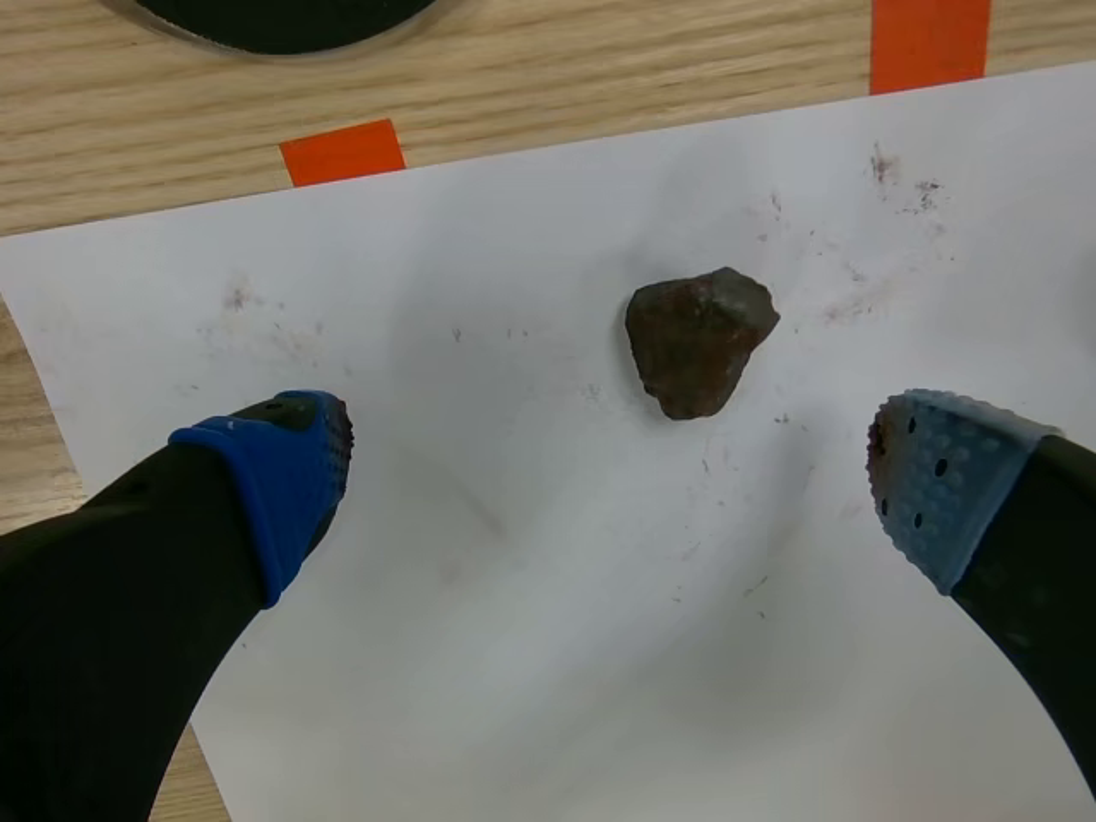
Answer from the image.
how wide is the dark brown mineral, more than 1 cm? True or false?
True.
Find the white sheet. Give the pixel, then the depth in cm.
column 516, row 670, 16.0 cm
